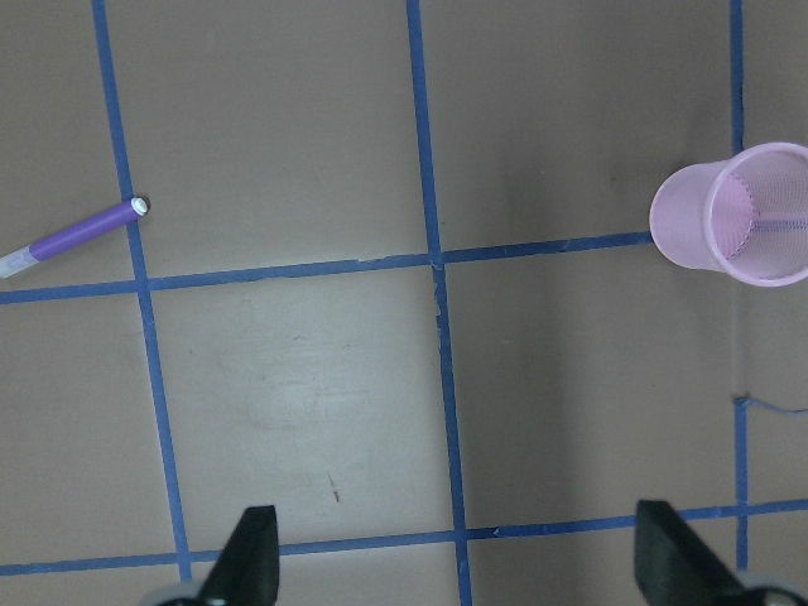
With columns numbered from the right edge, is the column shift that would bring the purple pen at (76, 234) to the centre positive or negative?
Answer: negative
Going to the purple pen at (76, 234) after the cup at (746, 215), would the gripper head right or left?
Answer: left
